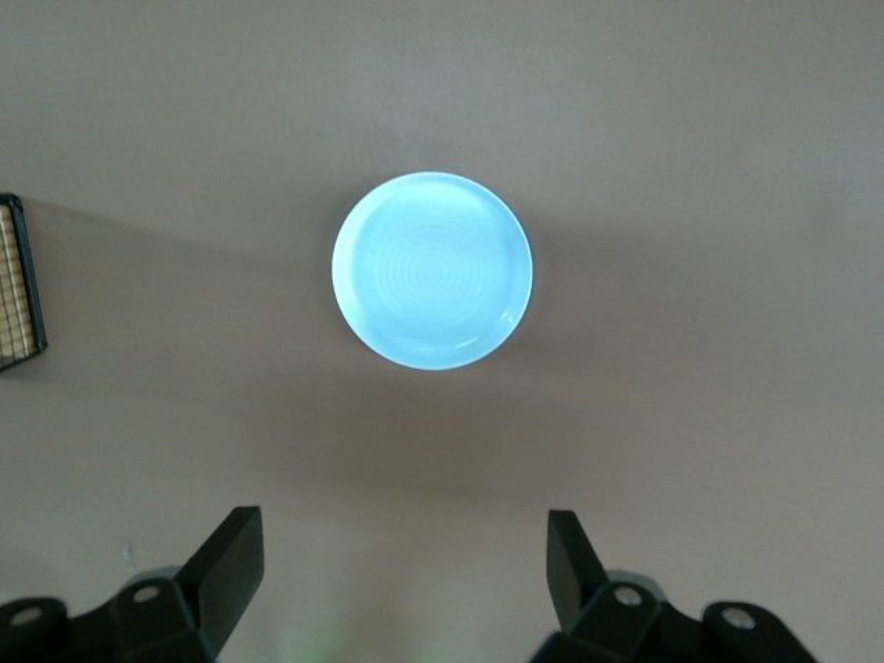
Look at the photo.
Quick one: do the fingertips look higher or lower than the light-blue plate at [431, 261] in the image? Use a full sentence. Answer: In the image, the fingertips appear lower than the light-blue plate at [431, 261].
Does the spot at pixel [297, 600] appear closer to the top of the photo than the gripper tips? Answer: No.
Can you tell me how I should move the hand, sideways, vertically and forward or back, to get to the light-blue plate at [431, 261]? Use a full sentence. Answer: To touch the light-blue plate at [431, 261], the robot must shift its gripper 0.1 centimetres to the right, 8.7 centimetres up and 35.3 centimetres forward.
